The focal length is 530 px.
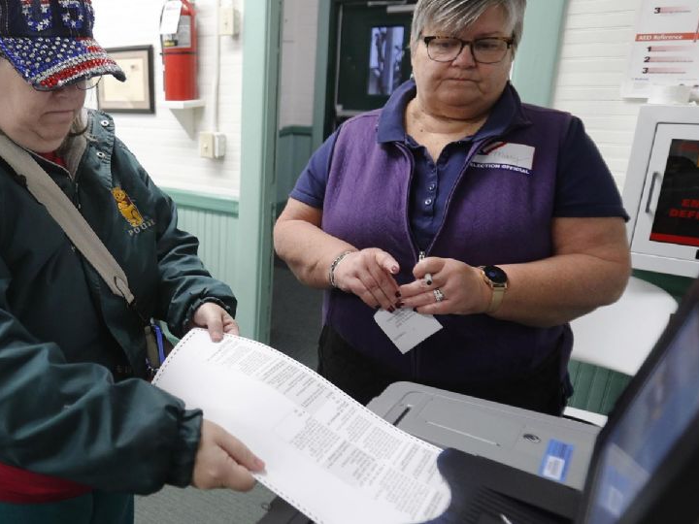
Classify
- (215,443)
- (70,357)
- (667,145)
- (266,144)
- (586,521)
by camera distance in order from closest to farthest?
1. (586,521)
2. (215,443)
3. (70,357)
4. (667,145)
5. (266,144)

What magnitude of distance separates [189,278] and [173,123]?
1964 mm

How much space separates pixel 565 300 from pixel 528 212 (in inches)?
7.5

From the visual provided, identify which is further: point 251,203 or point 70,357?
point 251,203

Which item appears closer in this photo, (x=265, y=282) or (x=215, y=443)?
(x=215, y=443)

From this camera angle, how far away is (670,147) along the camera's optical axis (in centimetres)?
184

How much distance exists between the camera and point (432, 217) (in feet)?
3.80

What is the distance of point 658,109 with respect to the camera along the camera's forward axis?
6.02 feet

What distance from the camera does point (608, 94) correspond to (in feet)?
6.64

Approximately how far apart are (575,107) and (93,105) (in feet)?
8.56

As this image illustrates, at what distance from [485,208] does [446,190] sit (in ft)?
0.30

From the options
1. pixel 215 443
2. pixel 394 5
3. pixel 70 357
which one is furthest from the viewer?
pixel 394 5

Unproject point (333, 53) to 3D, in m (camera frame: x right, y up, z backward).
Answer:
(-0.16, 2.03, -5.20)

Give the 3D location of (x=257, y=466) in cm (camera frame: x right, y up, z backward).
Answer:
(-13, -28, -71)

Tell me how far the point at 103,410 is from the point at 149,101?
2.56 metres

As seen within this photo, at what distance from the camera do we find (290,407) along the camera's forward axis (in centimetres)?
82

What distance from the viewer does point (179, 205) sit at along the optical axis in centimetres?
297

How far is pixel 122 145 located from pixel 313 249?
504 mm

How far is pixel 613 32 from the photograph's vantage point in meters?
1.97

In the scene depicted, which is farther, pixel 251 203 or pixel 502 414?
pixel 251 203

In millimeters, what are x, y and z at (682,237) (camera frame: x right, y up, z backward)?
(1131, 84, -1908)

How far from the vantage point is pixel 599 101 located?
6.70ft

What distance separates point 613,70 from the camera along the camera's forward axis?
200 cm
